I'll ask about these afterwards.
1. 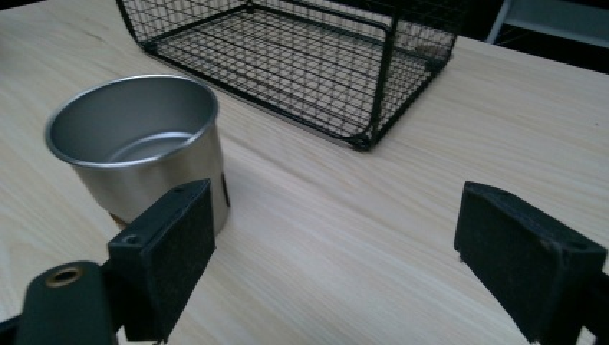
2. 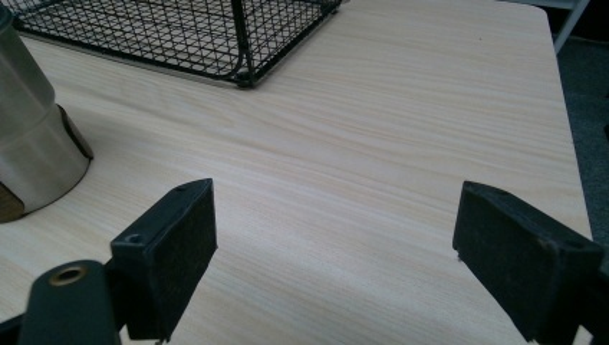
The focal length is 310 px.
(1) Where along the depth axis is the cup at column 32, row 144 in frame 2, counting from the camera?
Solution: Looks like 15 cm.
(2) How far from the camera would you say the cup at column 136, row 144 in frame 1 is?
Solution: Approximately 20 cm.
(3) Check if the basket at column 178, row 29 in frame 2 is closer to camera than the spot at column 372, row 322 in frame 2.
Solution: No
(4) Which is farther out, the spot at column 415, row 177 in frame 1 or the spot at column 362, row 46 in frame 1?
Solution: The spot at column 362, row 46 in frame 1 sits farther back.
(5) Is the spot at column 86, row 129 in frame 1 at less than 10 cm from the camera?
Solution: No
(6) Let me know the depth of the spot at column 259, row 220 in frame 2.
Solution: About 16 cm.
